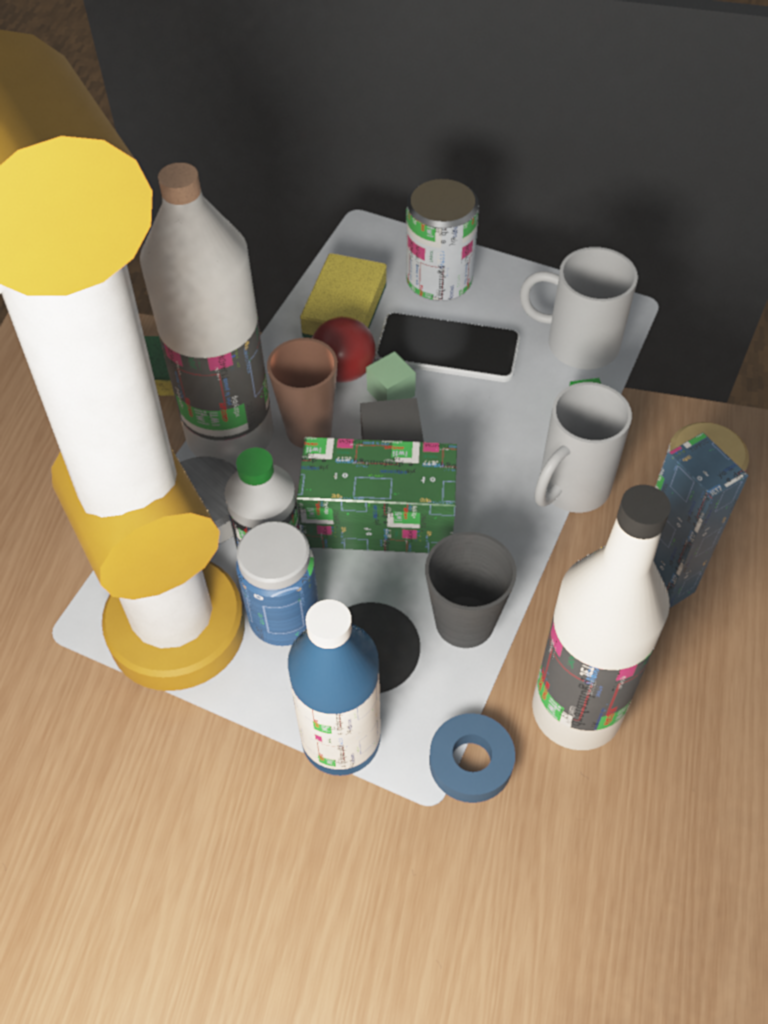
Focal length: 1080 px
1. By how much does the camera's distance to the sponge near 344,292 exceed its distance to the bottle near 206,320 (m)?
about 0.252 meters
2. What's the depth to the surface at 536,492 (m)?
about 0.963 meters
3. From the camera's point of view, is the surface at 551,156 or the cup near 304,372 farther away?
the surface at 551,156
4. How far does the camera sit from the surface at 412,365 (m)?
about 1.120 meters
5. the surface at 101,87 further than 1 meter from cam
yes
